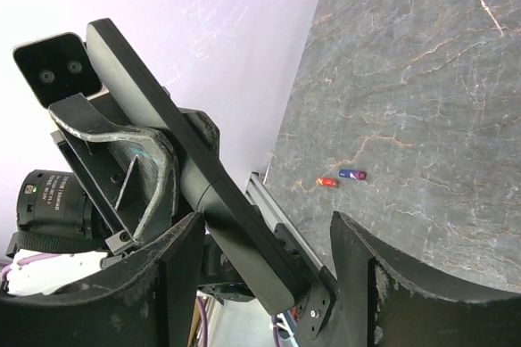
finger-to-blue battery gap ... 28.2 centimetres
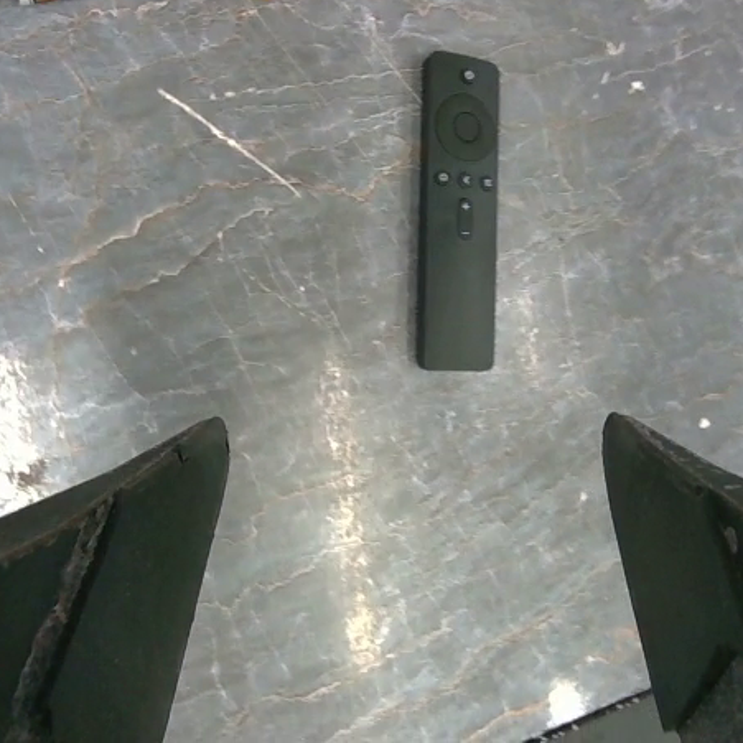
finger-to-remote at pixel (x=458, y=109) gap ... 20.6 centimetres
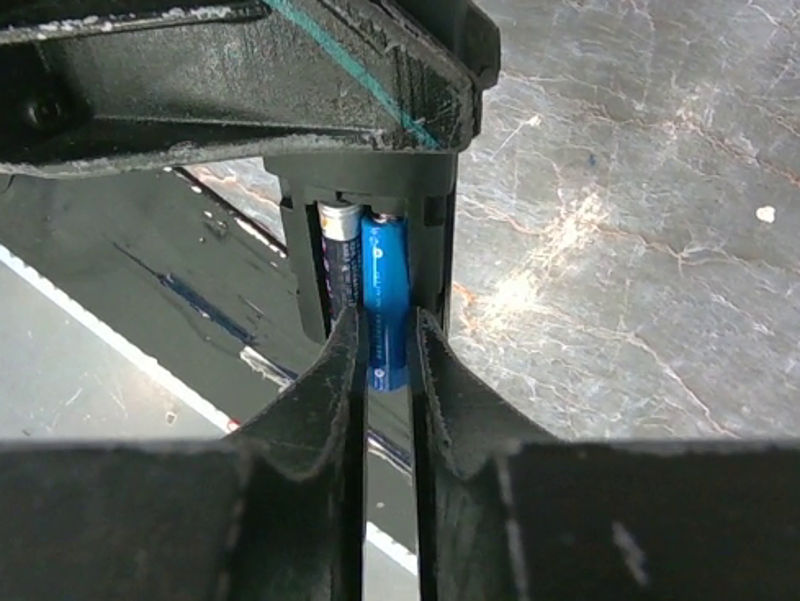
finger-to-silver-and-black battery at pixel (x=341, y=220) gap ... 3.1 centimetres
